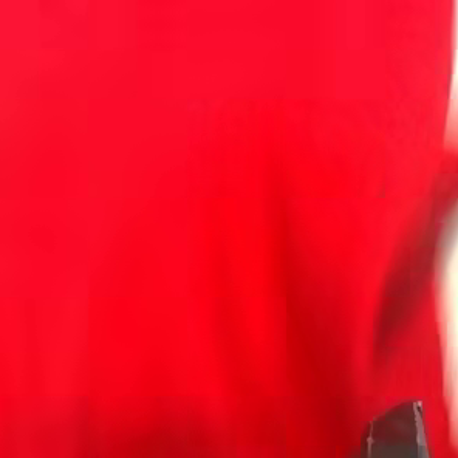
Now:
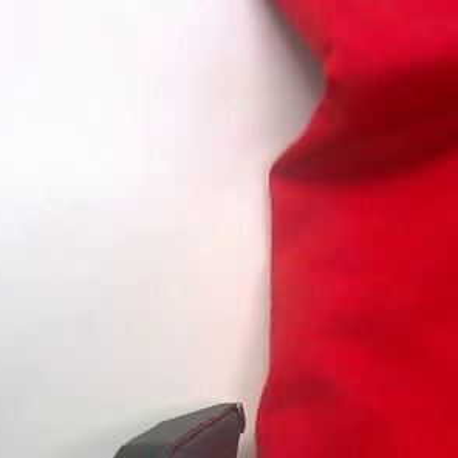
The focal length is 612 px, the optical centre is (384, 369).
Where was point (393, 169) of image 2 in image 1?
out of view
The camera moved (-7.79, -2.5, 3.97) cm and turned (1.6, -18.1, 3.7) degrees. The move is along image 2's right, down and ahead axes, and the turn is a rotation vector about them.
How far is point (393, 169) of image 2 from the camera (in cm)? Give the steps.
Same point in image 1: out of view, so can't triangulate
Estimated depth ≈ 12.6 cm
